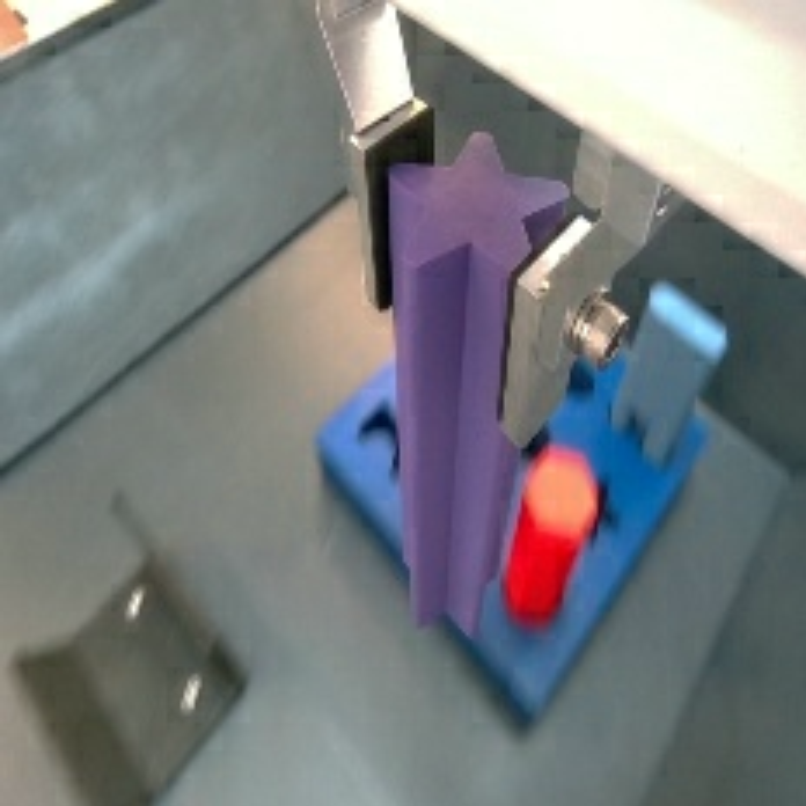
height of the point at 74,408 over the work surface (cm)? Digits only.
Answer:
0.0
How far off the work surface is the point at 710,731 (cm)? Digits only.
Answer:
2.3
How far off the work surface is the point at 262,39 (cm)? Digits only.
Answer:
10.4
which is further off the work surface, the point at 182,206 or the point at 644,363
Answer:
point at 644,363
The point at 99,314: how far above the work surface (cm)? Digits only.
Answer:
3.5
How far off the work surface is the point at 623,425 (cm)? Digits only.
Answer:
5.6
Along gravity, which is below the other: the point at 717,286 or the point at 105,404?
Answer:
point at 105,404
